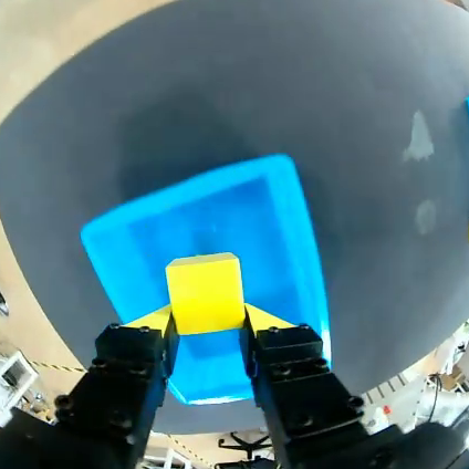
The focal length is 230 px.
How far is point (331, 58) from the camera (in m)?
0.180
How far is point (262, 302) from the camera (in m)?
0.243
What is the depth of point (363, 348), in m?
0.254
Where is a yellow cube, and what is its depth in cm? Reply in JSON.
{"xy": [206, 296], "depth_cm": 10.1}
